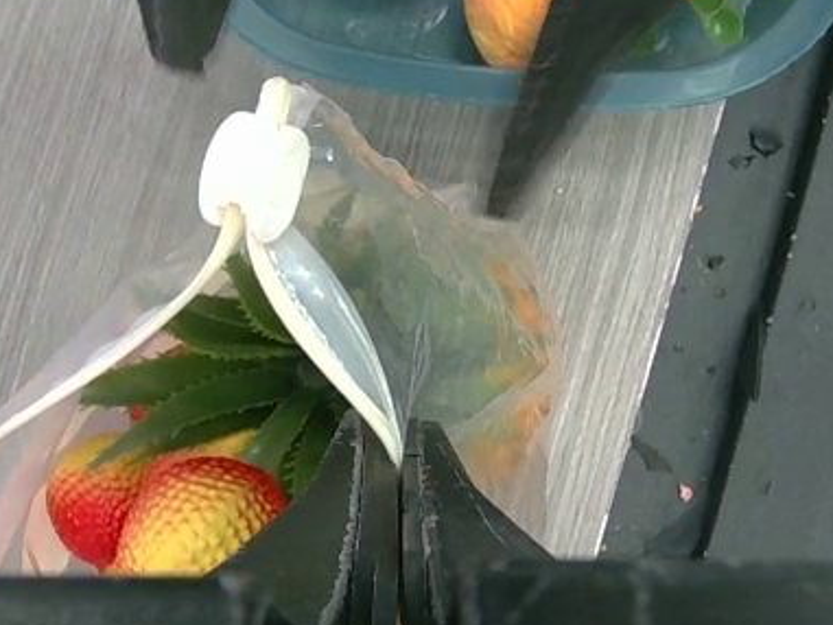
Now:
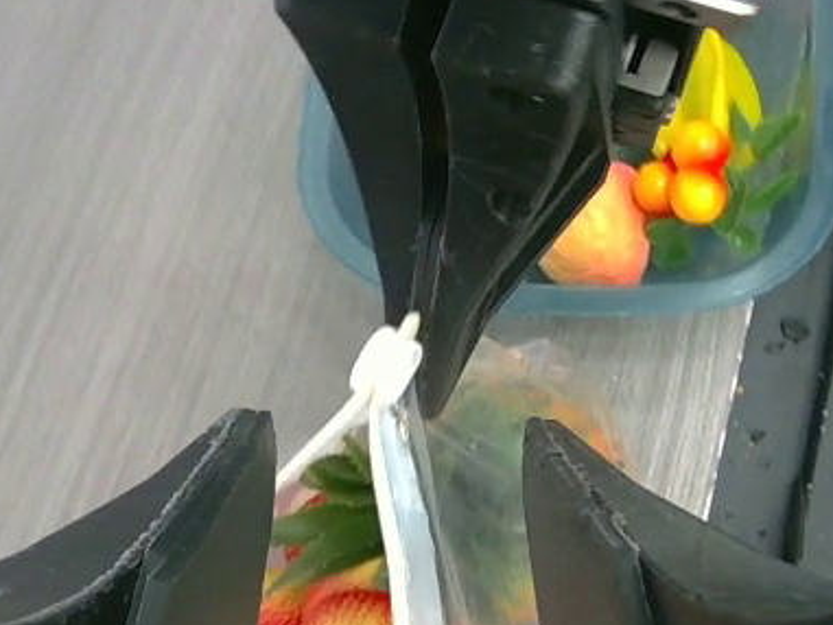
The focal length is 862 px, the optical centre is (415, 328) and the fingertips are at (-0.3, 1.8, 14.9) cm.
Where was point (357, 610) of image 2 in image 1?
[219, 479]
